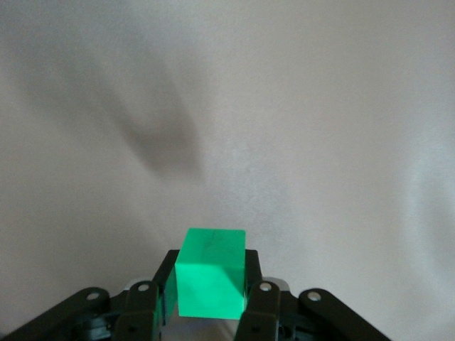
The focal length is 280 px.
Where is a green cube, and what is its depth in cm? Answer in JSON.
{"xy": [211, 273], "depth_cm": 12.8}
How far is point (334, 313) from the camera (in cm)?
9.8
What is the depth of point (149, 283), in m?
0.119
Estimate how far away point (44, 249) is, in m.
0.251
